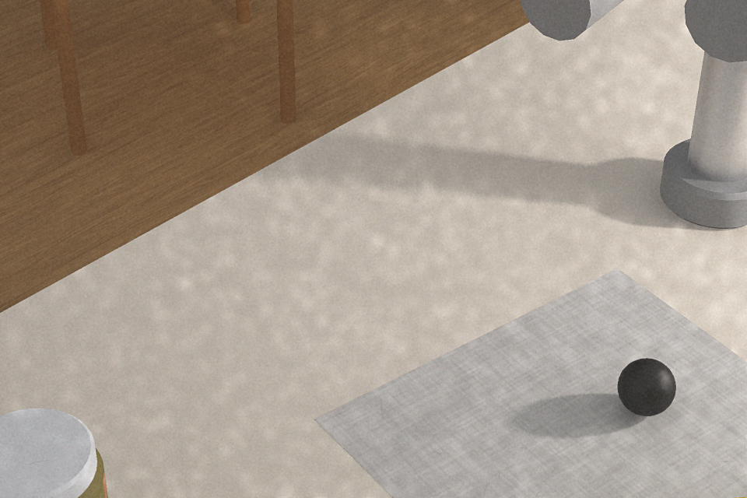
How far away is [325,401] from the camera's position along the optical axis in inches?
42.31

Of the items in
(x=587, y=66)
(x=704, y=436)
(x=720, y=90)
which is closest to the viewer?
(x=704, y=436)

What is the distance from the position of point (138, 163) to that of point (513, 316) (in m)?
1.637

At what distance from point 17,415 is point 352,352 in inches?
12.30

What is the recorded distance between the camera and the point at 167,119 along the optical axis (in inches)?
110.33

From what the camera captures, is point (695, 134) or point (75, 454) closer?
point (75, 454)

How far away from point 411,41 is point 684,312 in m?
1.938

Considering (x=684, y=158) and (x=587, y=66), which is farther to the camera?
(x=587, y=66)

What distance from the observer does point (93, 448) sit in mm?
846

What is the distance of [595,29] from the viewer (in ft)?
4.897

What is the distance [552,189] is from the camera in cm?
127.9

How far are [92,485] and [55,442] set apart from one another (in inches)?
1.23

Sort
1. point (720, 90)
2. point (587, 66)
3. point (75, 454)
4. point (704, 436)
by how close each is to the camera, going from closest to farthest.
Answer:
1. point (75, 454)
2. point (704, 436)
3. point (720, 90)
4. point (587, 66)

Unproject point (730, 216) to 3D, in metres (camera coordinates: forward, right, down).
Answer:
(1.225, 0.284, -0.026)

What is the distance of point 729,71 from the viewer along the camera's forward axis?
3.835 ft

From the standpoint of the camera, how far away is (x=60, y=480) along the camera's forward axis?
82.5 cm

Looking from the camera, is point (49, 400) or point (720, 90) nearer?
point (49, 400)

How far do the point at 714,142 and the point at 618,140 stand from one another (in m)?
0.140

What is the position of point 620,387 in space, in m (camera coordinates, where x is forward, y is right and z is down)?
(1.053, 0.169, 0.095)

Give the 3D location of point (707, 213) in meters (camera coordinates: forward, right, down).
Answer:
(1.227, 0.266, -0.028)

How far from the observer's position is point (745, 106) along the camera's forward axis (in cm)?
118.5

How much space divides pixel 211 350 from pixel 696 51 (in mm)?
604

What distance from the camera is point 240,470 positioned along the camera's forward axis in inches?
40.23
